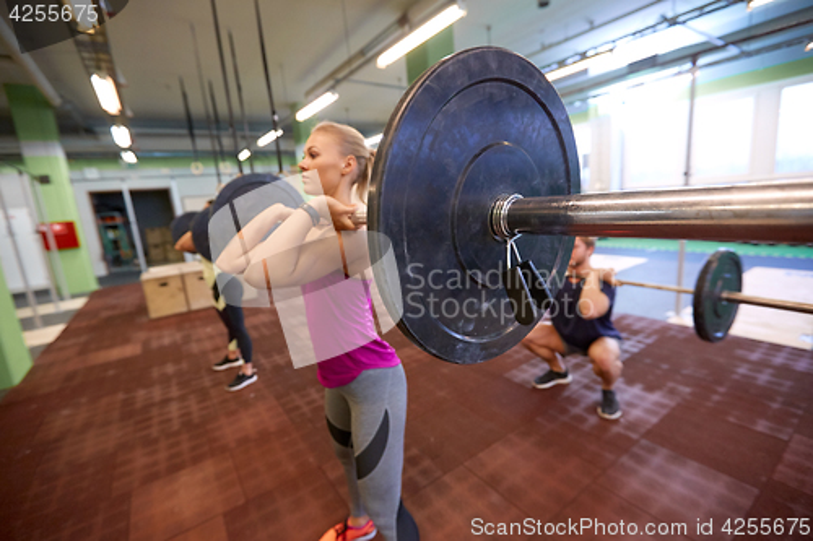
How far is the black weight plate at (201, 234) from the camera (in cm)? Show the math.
Edge pixels: (206, 207), (206, 260)
Actual span ~ 35.4 cm
Span in the image = 260 - 207 = 53 px
Focal length ~ 350 px
Distance = focal length * actual span / span in the image = 350 * 35.4 / 53 = 233.8 cm
